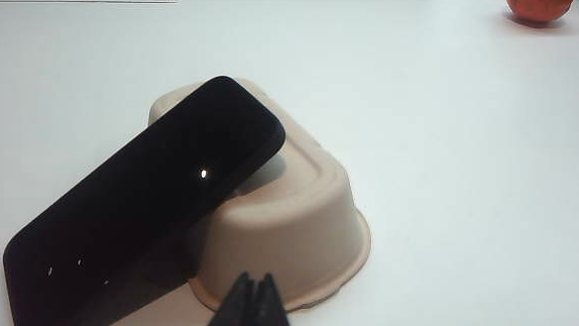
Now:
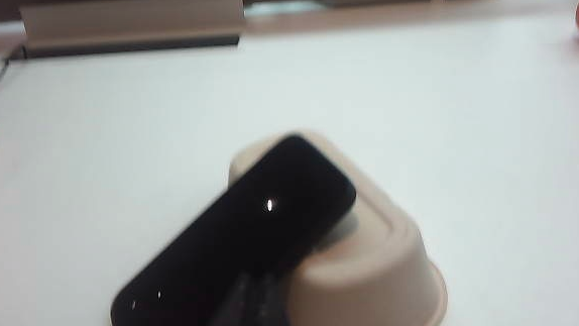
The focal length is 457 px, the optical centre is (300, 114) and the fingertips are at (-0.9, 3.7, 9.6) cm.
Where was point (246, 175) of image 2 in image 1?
[167, 114]
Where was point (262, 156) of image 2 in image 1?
[184, 98]
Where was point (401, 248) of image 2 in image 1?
[329, 191]
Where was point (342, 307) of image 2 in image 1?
[262, 247]
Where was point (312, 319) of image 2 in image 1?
[230, 262]
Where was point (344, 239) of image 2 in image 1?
[269, 181]
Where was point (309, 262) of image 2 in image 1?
[229, 203]
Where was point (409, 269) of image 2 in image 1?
[334, 212]
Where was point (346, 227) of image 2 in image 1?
[272, 170]
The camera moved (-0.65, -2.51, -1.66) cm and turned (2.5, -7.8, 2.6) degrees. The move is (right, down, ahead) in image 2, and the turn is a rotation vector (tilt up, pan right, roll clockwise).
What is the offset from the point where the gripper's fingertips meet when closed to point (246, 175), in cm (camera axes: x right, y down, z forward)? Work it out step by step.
Same point in image 1: (167, 114)
Lens distortion: small
With the camera's turn undone = (167, 114) rotated by (-2.5, 7.8, -2.6) degrees = (233, 138)
Disparity in y = 138 - 175 = -37 px
Pixels from centre = 138 - 114 = 24 px
Depth = (focal length × move down - pixels from centre × move ahead) / disparity = (457 × (-2.51) - 24 × (-1.66)) / (-37) = (-1147.07 - (-39.84)) / (-37) = -1107.23 / (-37) = 29.9 cm
Right of the camera = (x - centre x) × depth / focal length = (246 - 300) × 29.9 / 457 = -3.5 cm
Down from the camera = (y - centre y) × depth / focal length = (175 - 114) × 29.9 / 457 = 4.0 cm
Offset = (right, down, depth) - fingertips = (-3.5, 4.0, 29.9) - (-0.9, 3.7, 9.6) = (-2.6, 0.3, 20.3) cm
Is that point where the fingertips would close? no
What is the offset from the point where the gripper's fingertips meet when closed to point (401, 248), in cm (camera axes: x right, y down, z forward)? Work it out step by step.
Same point in image 1: (329, 191)
Lens distortion: small
With the camera's turn undone = (329, 191) rotated by (-2.5, 7.8, -2.6) degrees = (397, 210)
Disparity in y = 210 - 248 = -38 px
Pixels from centre = 210 - 114 = 96 px
Depth = (focal length × move down - pixels from centre × move ahead) / disparity = (457 × (-2.51) - 96 × (-1.66)) / (-38) = (-1147.07 - (-159.36)) / (-38) = -987.71 / (-38) = 26.0 cm
Right of the camera = (x - centre x) × depth / focal length = (401 - 300) × 26.0 / 457 = 5.7 cm
Down from the camera = (y - centre y) × depth / focal length = (248 - 114) × 26.0 / 457 = 7.6 cm
Offset = (right, down, depth) - fingertips = (5.7, 7.6, 26.0) - (-0.9, 3.7, 9.6) = (6.6, 3.9, 16.4) cm
Is that point where the fingertips would close? no
